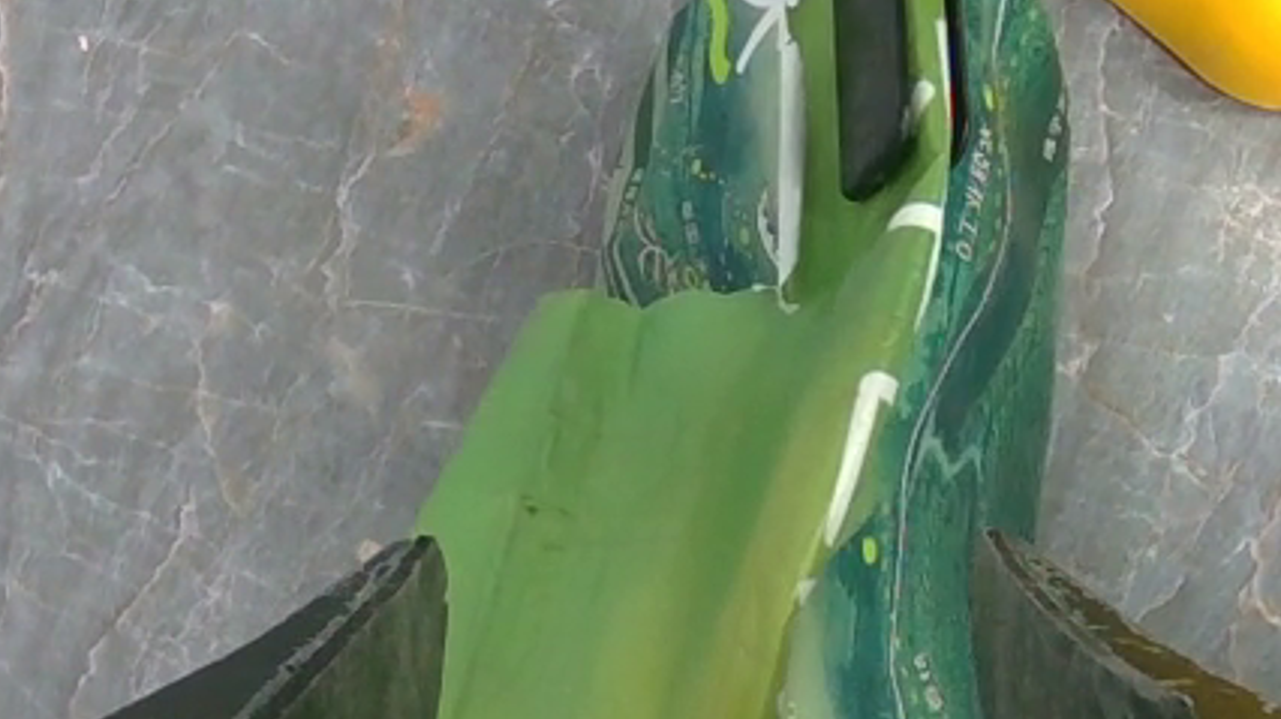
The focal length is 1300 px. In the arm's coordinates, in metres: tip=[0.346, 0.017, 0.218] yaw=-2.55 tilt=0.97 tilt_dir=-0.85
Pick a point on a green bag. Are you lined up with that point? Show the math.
Green bag: at (843, 437)
Where the gripper would land, going straight down: (743, 563)
Error right in the picture ≈ 0.014 m
Error up in the picture ≈ 0.017 m
Picture right, in the arm's axes = (cos(yaw), sin(yaw)) = (cos(-2.55), sin(-2.55)) = (-0.830, -0.558)
Picture up, in the arm's axes = (-sin(yaw), cos(yaw)) = (0.558, -0.830)
Move = error right × picture right + error up × picture up = 0.014 × (-0.830, -0.558) + 0.017 × (0.558, -0.830) = (-0.002, -0.022) m
Target = tip + move = (0.346, 0.017) + (-0.002, -0.022) = (0.344, -0.005) m
Length of the move = √((-0.002)² + (-0.022)²) = 0.022 m
Lined up (within 0.02 m)? 0.022 ≥ 0.02, so no
